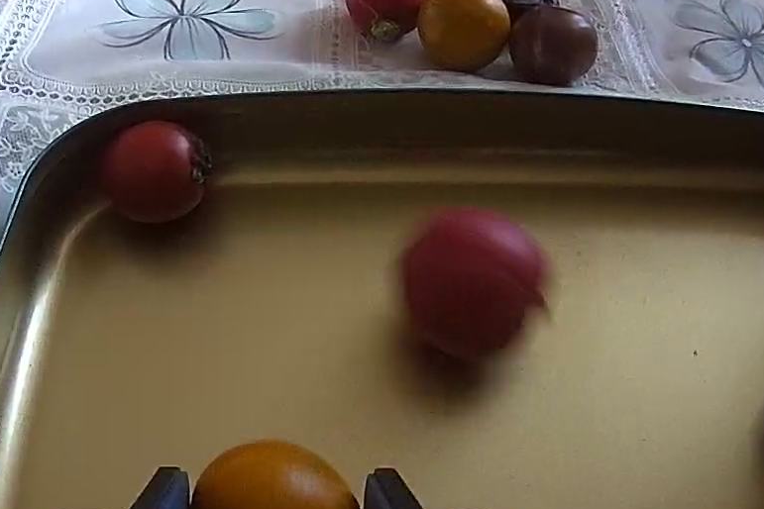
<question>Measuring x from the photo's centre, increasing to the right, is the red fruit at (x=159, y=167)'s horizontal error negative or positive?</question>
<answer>Negative</answer>
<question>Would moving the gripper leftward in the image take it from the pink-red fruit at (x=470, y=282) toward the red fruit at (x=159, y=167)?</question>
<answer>Yes</answer>
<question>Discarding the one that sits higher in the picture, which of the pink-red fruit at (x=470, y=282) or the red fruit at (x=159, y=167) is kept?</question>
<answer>The pink-red fruit</answer>
